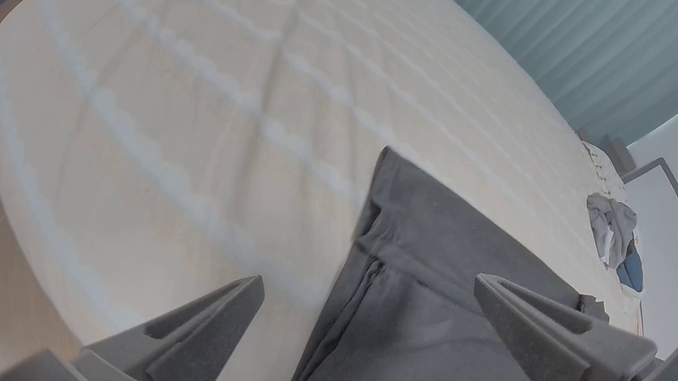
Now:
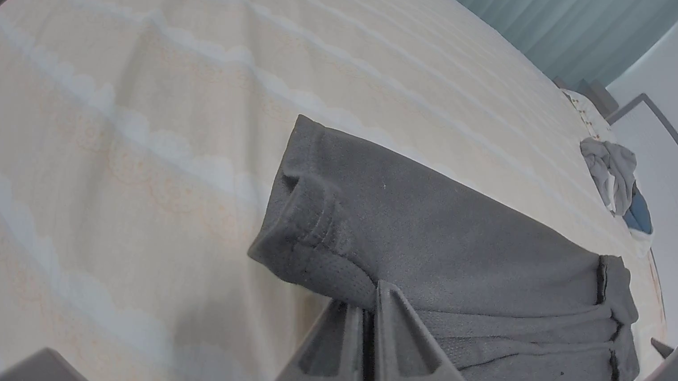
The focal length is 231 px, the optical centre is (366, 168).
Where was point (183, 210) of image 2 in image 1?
[311, 195]
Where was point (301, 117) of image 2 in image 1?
[385, 151]
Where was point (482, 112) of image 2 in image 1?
[503, 159]
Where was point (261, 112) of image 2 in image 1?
[358, 138]
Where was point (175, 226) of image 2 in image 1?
[305, 205]
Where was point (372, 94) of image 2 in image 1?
[426, 136]
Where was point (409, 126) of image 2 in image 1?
[448, 164]
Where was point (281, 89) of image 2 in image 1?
[370, 123]
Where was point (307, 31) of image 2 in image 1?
[385, 75]
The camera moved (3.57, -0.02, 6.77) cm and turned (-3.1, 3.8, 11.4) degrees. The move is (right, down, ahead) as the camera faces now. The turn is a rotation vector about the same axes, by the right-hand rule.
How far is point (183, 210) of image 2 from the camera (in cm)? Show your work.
In image 1: (311, 195)
Lens distortion: too large to triangulate
Depth ≈ 8.3 cm
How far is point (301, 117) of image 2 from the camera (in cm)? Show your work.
In image 1: (385, 151)
Lens distortion: small
Corrected for the turn = (385, 151) rotated by (3.1, -3.8, -11.4) degrees = (365, 137)
Shift in x = 365 − 301 = 64 px
Pixels from centre = 365 − 366 = -1 px
Depth = (focal length × move right − pixels from centre × move ahead) / shift = (231 × 3.57 − (-1) × 6.77) / 64 = (824.67 − (-6.77)) / 64 = 831.44 / 64 = 13.0 cm
